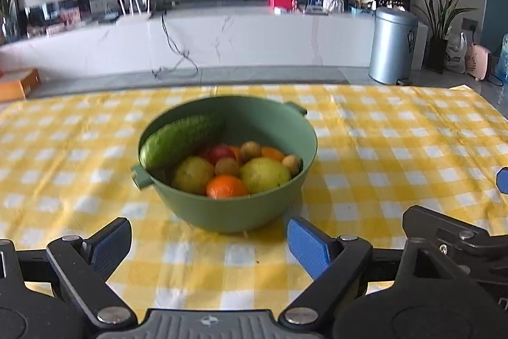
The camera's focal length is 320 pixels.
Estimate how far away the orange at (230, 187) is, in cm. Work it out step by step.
Real size ≈ 3.7 cm
Endpoints: (206, 187), (245, 187)
Apparent size = 245 - 206 = 39 px
Distance from the camera = focal length · real size / apparent size = 320 · 3.7 / 39 = 30.4 cm
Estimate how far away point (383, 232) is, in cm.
31.3
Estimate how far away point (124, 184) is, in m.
0.410
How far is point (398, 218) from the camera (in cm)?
32.6
